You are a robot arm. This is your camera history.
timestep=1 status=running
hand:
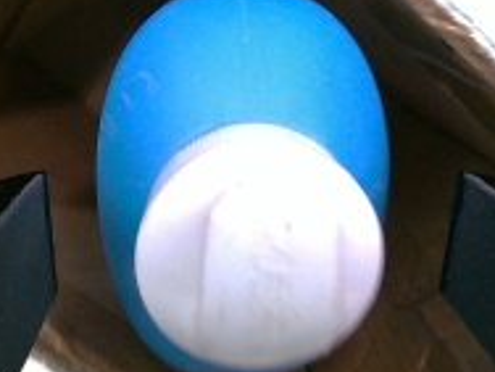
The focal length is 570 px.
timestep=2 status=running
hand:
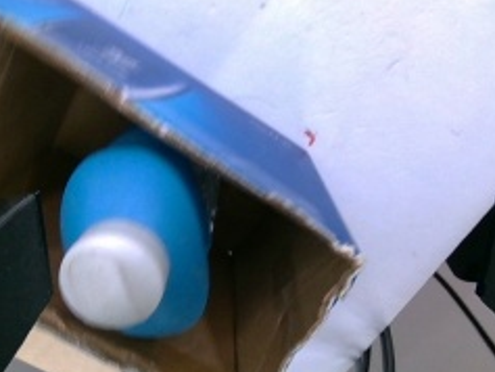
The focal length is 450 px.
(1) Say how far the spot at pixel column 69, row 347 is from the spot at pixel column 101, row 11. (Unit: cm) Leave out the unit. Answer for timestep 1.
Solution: 18.1
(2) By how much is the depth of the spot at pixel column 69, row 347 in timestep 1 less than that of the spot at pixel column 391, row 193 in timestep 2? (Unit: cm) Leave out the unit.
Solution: 23.9
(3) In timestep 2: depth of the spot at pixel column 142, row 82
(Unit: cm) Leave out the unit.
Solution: 18.9
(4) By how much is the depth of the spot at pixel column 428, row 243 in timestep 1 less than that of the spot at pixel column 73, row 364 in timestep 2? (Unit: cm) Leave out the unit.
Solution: 21.3
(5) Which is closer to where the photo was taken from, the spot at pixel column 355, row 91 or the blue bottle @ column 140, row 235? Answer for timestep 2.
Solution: blue bottle @ column 140, row 235
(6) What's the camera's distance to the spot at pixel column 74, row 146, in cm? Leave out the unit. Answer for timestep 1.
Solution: 20.7
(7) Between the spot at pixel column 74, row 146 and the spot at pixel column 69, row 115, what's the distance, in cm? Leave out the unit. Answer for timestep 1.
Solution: 2.9
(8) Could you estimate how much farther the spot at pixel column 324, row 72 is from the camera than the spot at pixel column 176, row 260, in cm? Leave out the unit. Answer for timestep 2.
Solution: 15.6
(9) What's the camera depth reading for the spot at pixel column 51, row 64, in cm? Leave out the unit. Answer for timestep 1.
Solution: 24.9
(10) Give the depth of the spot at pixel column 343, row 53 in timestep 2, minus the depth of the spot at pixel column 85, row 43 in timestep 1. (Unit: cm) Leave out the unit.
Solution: 5.9
